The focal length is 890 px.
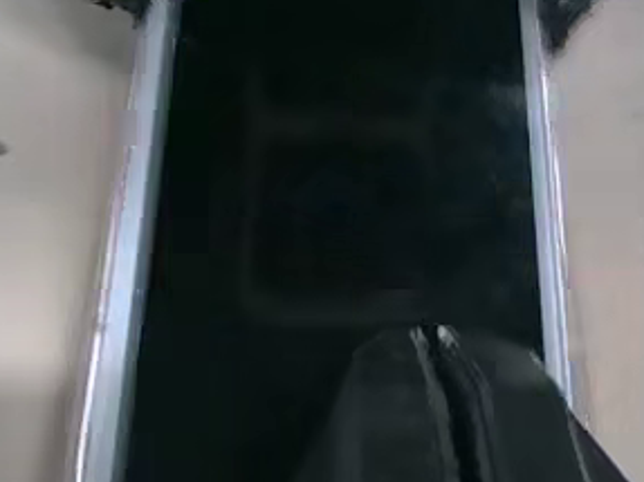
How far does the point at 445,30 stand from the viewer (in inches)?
4.92

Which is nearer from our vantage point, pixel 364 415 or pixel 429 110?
pixel 364 415

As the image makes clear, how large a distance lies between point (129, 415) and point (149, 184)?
30 millimetres

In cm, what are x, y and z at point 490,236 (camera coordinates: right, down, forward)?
(2.1, 0.0, 11.3)

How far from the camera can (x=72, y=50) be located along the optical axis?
13.4 cm

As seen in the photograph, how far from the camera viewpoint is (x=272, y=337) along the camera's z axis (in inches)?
4.12

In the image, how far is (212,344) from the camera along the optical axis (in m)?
0.10

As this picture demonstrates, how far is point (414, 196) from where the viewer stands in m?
0.11

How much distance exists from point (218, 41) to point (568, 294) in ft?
0.19

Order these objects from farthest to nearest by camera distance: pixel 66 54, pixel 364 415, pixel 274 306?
pixel 66 54 → pixel 274 306 → pixel 364 415

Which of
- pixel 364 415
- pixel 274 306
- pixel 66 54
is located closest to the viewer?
pixel 364 415

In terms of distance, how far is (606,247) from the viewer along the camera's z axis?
0.12m

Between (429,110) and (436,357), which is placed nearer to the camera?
(436,357)

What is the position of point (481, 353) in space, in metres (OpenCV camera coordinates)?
(0.016, 0.011, 0.089)

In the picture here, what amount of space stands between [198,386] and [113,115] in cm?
4.7

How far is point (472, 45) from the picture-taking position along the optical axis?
124 millimetres

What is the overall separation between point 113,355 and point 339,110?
4.4 cm

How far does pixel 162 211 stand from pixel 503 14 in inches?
2.18

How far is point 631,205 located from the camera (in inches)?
5.00

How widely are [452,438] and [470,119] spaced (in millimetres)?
58

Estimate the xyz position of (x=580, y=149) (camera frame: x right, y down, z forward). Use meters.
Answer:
(0.038, -0.014, 0.132)

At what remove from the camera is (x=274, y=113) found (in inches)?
4.65
